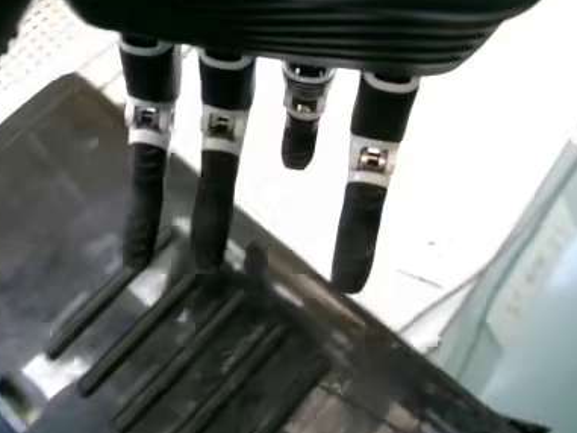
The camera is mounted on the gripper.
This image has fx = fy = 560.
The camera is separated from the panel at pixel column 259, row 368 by 20.3 cm.
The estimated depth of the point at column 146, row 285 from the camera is 20.6 cm.
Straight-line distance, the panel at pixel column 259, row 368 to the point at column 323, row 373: 2.4 cm.
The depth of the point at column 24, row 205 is 21.0 cm.
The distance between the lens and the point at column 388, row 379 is 20.7 cm.
